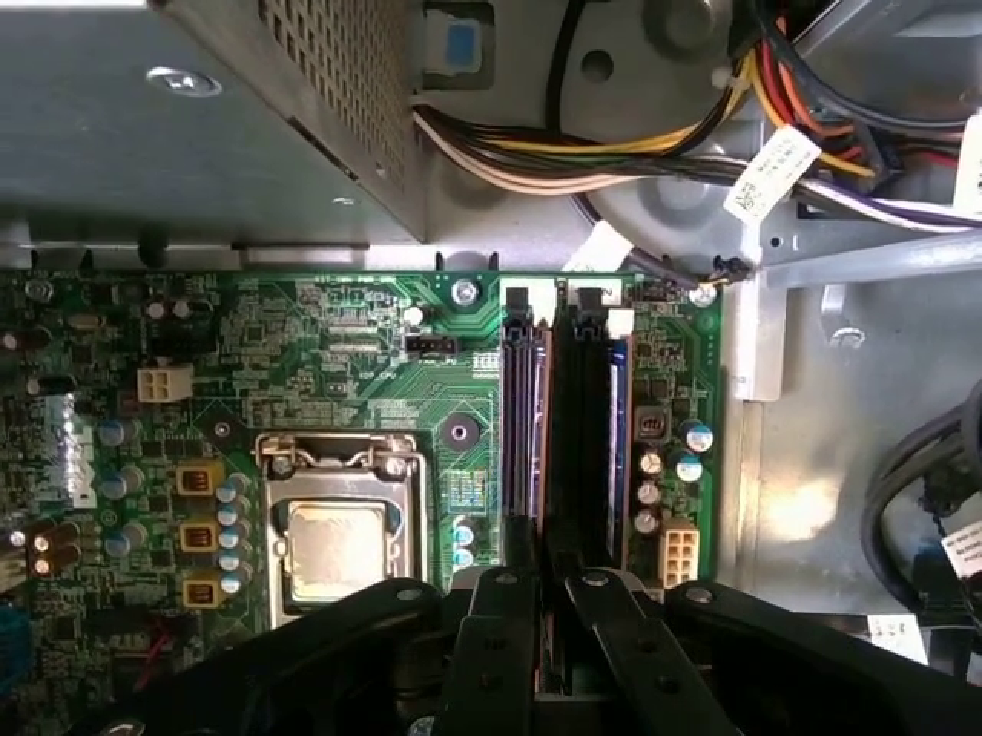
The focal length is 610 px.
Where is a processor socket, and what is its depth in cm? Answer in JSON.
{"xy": [346, 494], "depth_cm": 18.8}
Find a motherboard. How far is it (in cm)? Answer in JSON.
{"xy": [243, 448], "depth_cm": 19.1}
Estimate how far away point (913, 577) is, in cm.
19.9
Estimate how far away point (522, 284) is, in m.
0.17
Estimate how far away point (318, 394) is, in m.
0.19
